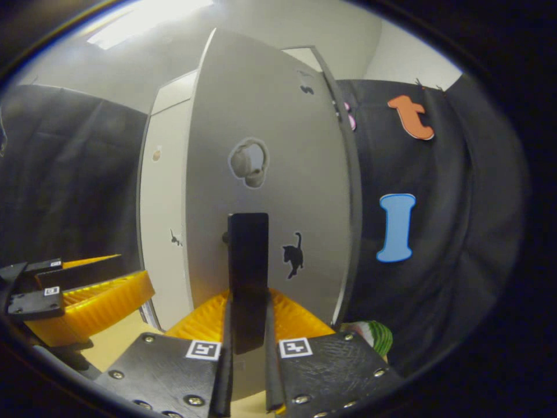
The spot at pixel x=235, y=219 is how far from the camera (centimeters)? About 11.8 centimeters from the camera.
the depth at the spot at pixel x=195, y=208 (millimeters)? It's about 132 millimeters away.
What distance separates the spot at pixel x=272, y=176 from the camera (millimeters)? Roughly 173 millimeters.
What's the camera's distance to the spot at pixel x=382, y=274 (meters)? I'd estimate 0.593 meters.
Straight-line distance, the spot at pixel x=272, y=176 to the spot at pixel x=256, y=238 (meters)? 0.076 meters or so.
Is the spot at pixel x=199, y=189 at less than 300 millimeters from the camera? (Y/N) Y
